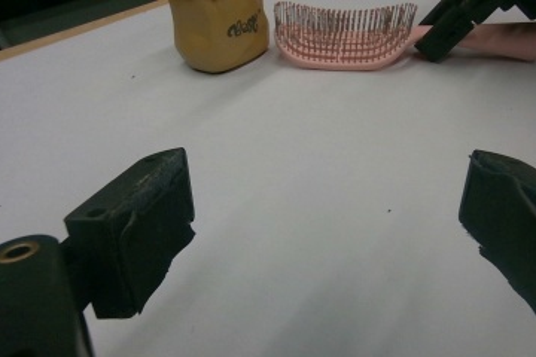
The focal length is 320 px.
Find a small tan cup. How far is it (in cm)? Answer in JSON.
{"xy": [221, 26], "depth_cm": 25.1}
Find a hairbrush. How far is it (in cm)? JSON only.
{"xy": [334, 40], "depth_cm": 27.3}
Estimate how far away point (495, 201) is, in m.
0.083
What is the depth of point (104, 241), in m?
0.064
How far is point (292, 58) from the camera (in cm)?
27.9
